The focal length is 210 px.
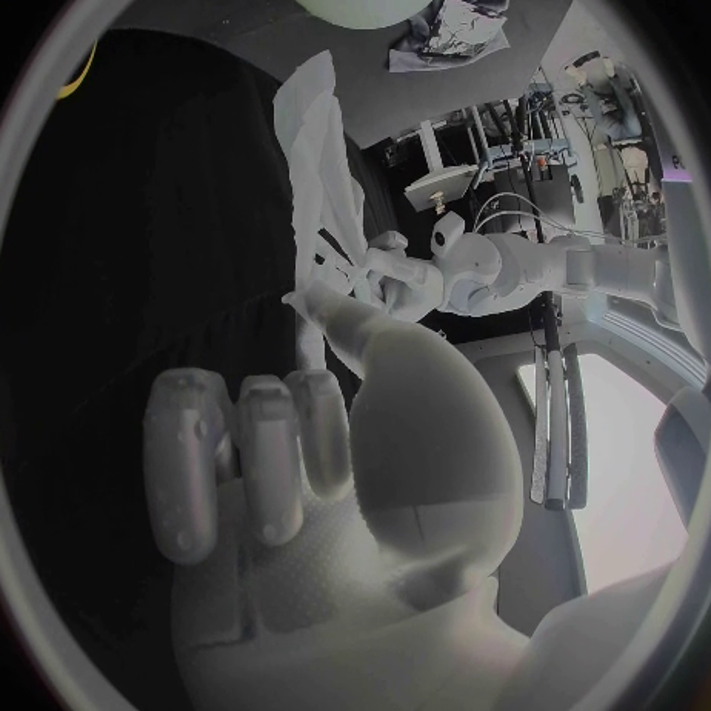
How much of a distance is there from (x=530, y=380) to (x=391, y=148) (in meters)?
2.52

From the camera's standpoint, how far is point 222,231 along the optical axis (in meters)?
0.42

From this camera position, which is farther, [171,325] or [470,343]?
[470,343]

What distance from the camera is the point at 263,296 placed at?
0.56 m

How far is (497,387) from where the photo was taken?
1.90 meters

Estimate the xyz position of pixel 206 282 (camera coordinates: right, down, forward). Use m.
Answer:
(-0.340, -0.135, 0.390)

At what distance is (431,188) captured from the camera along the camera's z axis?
139.5 centimetres

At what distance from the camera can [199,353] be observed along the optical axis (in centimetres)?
37.0

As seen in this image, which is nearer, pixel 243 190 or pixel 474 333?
pixel 243 190

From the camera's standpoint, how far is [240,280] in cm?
48.1

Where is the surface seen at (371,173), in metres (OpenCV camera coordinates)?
(0.158, -1.356, 1.640)

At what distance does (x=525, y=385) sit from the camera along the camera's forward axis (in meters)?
1.62

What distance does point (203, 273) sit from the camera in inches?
15.07

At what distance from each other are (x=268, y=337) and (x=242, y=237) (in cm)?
24.1

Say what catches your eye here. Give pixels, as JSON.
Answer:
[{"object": "mask", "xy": [317, 159]}]

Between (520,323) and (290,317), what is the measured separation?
9.060 feet

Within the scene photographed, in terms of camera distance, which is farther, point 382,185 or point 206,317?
point 382,185

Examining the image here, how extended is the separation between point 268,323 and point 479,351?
2.66 meters
